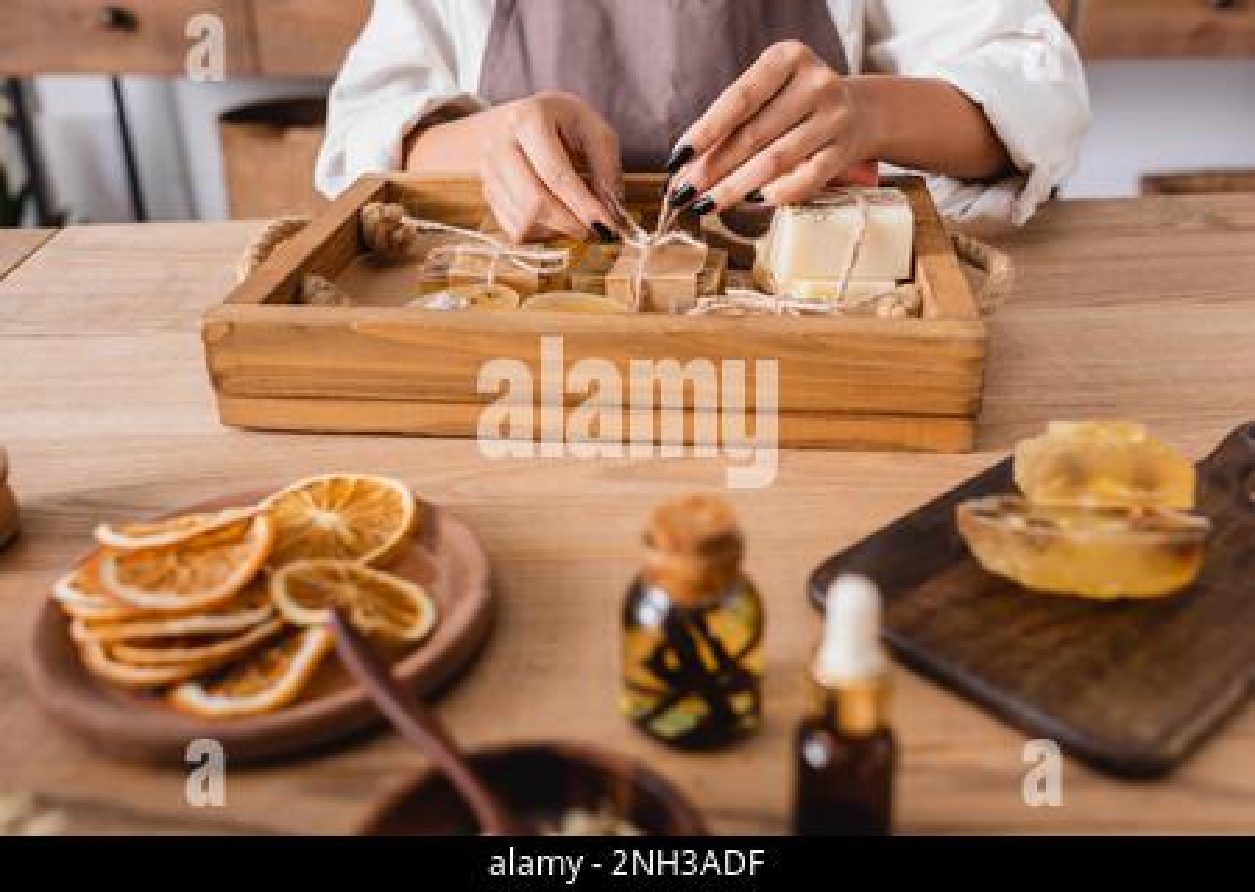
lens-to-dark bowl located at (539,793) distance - 64.0 cm
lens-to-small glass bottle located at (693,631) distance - 67.0 cm
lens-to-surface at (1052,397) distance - 97.2 cm
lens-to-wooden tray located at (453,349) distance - 90.5 cm
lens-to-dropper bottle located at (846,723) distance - 62.1 cm
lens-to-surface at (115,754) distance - 68.8 cm
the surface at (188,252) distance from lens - 123.6 cm
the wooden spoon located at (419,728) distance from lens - 63.3 cm
